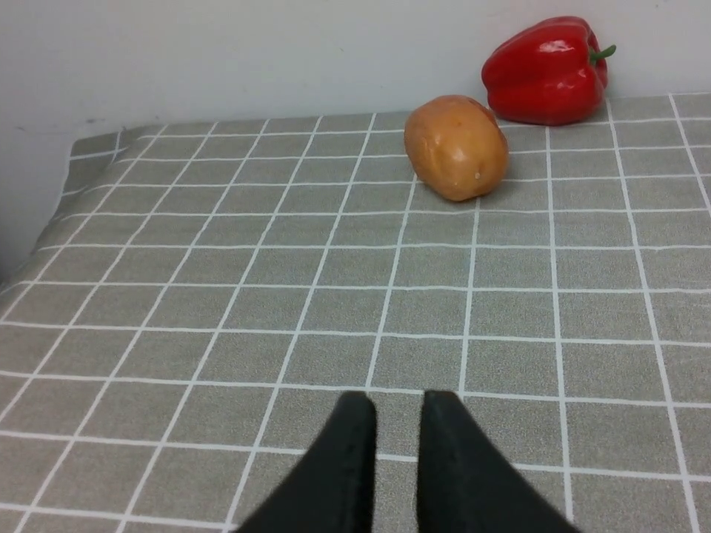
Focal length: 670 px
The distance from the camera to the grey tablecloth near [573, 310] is 35.0 centimeters.
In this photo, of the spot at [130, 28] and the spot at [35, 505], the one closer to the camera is the spot at [35, 505].
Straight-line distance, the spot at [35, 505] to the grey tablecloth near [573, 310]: 27.4 centimeters.
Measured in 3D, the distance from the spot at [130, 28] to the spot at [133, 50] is 1.9 centimeters.
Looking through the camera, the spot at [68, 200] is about 58.4 centimeters away.
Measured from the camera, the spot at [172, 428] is 32.6 centimeters away.
